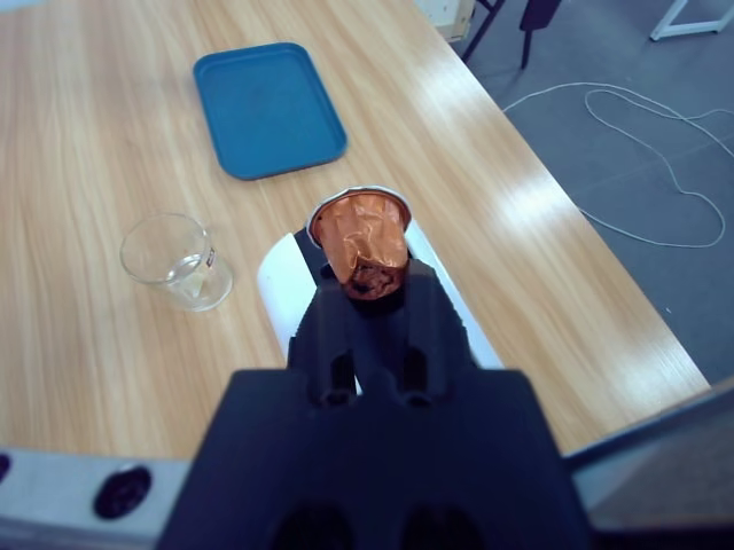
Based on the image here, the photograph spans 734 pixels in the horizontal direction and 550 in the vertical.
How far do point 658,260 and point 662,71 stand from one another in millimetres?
1375

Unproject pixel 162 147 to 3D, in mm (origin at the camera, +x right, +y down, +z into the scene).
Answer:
(-279, -188, 441)

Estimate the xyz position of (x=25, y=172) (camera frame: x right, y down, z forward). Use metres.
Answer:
(-0.436, -0.148, 0.407)

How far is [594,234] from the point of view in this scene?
46.0 centimetres

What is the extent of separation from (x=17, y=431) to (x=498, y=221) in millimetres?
563

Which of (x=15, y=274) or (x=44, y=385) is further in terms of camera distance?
(x=15, y=274)

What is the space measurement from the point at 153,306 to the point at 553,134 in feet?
5.99

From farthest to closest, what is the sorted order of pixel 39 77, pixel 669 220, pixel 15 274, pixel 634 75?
pixel 634 75 → pixel 669 220 → pixel 39 77 → pixel 15 274

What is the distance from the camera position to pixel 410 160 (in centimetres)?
47.5

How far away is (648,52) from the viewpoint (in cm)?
199.1

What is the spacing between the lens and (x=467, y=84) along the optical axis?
0.55 metres

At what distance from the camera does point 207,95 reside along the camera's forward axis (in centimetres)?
47.8

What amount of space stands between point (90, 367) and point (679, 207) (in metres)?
2.09

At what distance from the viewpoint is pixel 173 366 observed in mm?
340

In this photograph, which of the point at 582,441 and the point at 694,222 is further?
the point at 694,222

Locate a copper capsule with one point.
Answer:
(362,240)

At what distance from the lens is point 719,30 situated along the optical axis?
2192 millimetres

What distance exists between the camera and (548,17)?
140.1 centimetres
